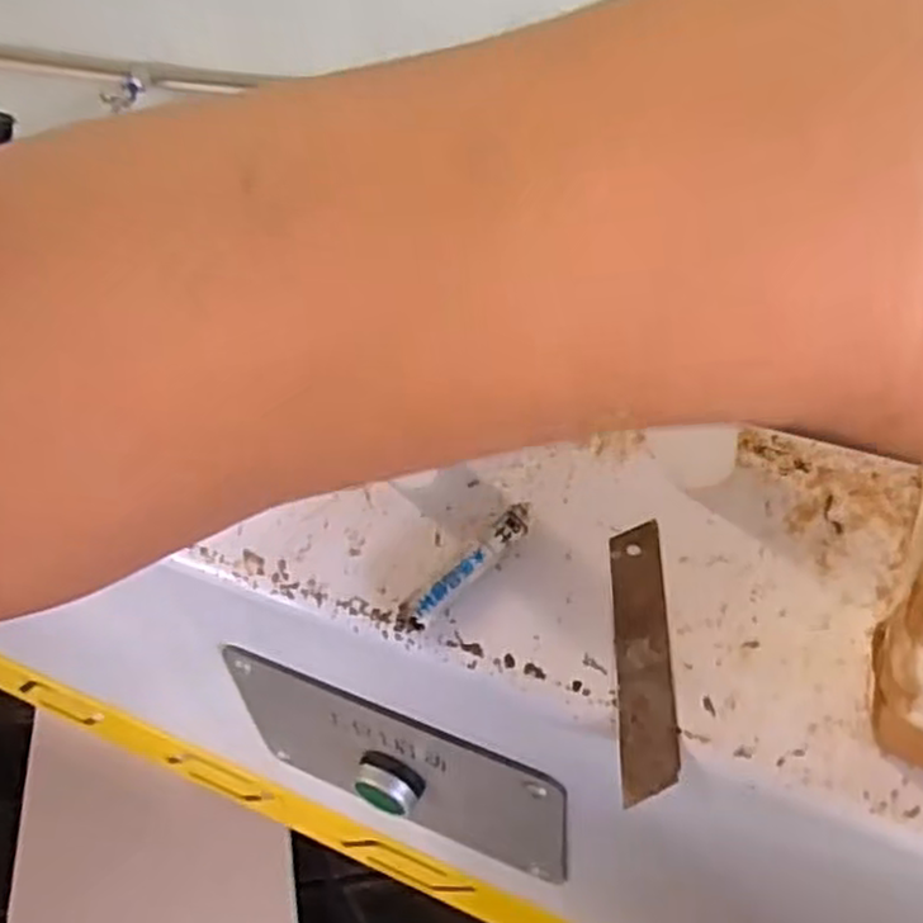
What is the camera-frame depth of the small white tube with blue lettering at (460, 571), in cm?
30.5
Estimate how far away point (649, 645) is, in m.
0.286
